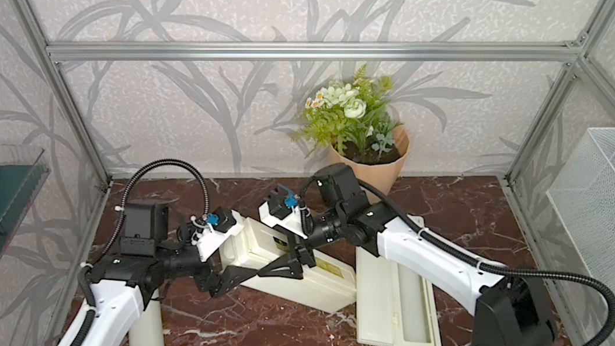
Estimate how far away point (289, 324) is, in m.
0.95
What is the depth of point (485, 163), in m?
1.25
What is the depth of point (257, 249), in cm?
70.7
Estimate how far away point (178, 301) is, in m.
0.98
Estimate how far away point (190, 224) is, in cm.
66.3
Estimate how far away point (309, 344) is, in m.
0.92
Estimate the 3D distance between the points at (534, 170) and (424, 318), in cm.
59.4
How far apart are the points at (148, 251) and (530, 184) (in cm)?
106.3
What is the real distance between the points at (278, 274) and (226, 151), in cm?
56.5
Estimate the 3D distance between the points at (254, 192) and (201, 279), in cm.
51.4
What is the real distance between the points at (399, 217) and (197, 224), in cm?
30.8
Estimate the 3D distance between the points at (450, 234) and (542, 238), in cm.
26.9
